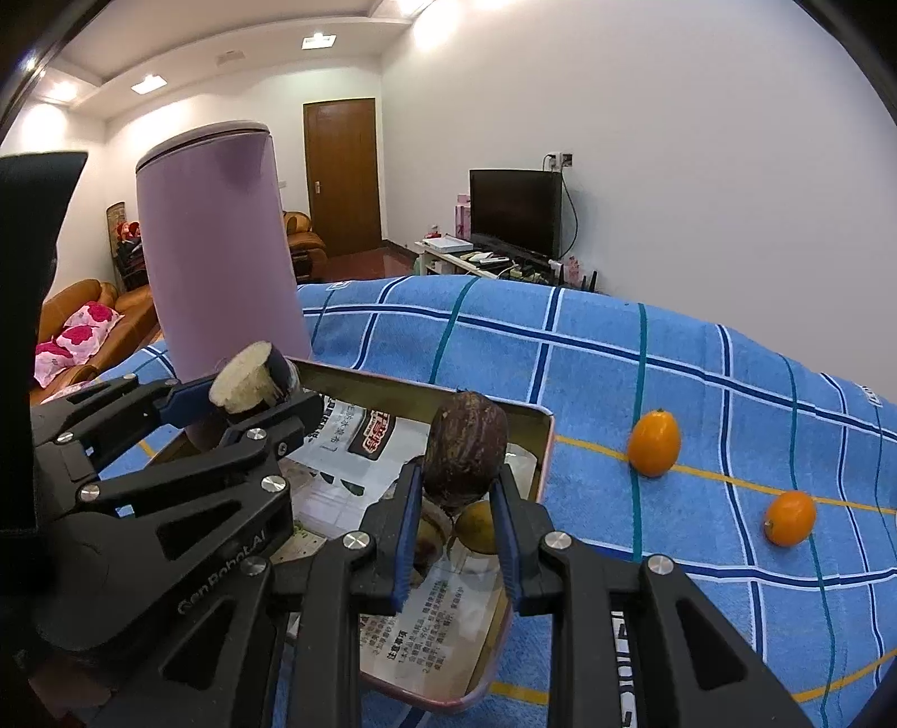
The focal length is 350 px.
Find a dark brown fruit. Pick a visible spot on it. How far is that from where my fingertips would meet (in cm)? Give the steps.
Where the fingertips would meet: pixel (455, 480), depth ≈ 12.9 cm
Dark brown fruit: pixel (468, 430), depth ≈ 10.4 cm
Forward = object depth - fingertip depth = 10.4 - 12.9 = -2.5 cm
Right of the fingertips ≈ 0.4 cm
Down from the fingertips ≈ -2.3 cm
Distance = √(forward² + right² + down²) = √((-2.5)² + 0.4² + (-2.3)²) = 3.4 cm
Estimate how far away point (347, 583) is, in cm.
6.2
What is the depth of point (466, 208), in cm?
211.4
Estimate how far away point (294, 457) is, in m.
0.21
